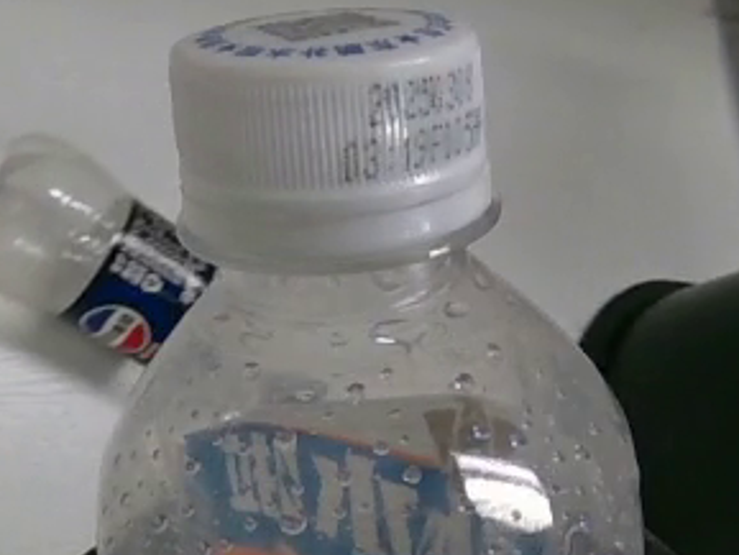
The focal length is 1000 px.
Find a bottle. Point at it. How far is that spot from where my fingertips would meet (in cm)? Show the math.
Where the fingertips would meet: pixel (397, 517), depth ≈ 14.9 cm
Bottle: pixel (369, 484), depth ≈ 8.9 cm
Forward = object depth - fingertip depth = 8.9 - 14.9 = -6.0 cm
Right of the fingertips ≈ 0.0 cm
Down from the fingertips ≈ -0.9 cm
Straight-line distance = √(forward² + right² + down²) = √((-6.0)² + 0.0² + (-0.9)²) = 6.1 cm
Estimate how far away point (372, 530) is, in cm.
8.8
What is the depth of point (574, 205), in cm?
61.9
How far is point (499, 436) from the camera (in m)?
0.10
